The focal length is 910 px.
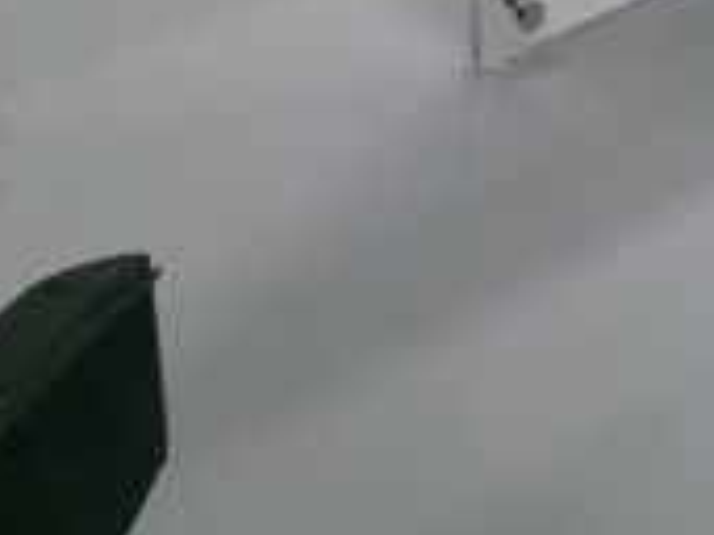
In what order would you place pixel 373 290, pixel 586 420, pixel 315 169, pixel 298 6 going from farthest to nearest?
pixel 298 6, pixel 315 169, pixel 373 290, pixel 586 420

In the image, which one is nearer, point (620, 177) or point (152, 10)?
point (620, 177)

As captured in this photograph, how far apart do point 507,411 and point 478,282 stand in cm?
3.2

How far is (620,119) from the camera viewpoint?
216 millimetres

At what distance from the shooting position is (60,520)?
7.8 centimetres

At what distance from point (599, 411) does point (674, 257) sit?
0.135 ft

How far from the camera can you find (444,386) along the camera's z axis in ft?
0.585

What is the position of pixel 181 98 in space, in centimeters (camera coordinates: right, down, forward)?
(-4.6, -4.5, 24.4)

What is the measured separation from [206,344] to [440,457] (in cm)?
5.6

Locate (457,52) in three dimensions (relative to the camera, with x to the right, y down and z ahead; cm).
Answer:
(2.7, -5.8, 24.0)

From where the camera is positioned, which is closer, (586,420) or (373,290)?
(586,420)

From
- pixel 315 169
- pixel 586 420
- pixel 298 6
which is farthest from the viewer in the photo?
pixel 298 6

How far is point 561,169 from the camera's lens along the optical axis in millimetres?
209

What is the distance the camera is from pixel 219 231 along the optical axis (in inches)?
8.36

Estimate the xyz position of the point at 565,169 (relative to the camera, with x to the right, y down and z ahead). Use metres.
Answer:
(0.049, -0.023, 0.209)

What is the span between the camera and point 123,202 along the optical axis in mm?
224

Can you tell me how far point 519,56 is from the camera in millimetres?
235

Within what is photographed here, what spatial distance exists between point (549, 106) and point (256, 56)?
0.270 ft

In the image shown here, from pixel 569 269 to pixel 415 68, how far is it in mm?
77

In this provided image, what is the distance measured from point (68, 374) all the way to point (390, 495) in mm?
98

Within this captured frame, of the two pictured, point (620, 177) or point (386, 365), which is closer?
point (386, 365)

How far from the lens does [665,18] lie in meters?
0.236

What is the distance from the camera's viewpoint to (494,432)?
0.170 metres
